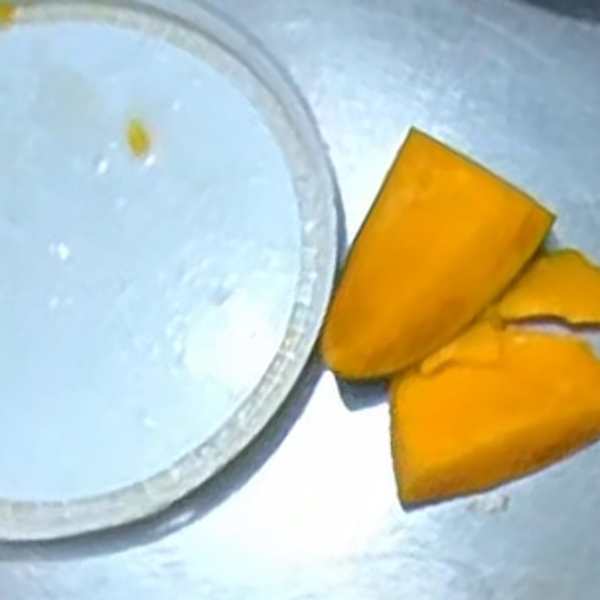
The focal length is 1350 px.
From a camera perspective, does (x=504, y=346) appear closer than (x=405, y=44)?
Yes

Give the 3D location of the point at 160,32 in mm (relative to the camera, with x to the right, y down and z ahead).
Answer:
(-51, -99, 509)

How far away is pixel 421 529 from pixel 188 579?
3.21 inches

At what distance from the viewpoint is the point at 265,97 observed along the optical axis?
19.56 inches

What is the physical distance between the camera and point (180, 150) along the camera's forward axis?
1.635ft

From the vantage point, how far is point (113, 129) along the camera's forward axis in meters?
0.504

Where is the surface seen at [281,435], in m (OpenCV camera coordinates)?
(-0.006, 0.047, 0.467)

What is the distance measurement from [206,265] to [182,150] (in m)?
0.044

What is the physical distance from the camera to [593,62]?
0.499 metres

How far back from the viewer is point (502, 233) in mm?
453

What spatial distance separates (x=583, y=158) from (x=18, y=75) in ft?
0.690

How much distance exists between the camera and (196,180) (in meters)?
0.496

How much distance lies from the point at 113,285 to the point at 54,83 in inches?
3.14

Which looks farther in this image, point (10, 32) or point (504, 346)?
point (10, 32)

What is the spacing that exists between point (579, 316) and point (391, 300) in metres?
0.069

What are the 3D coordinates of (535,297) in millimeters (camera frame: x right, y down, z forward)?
(83, -1, 469)

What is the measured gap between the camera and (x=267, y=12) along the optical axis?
1.670 ft

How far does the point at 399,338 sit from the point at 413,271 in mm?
24

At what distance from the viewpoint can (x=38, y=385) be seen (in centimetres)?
48.5

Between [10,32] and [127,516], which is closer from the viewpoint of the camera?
[127,516]

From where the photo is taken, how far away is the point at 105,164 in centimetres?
50.2
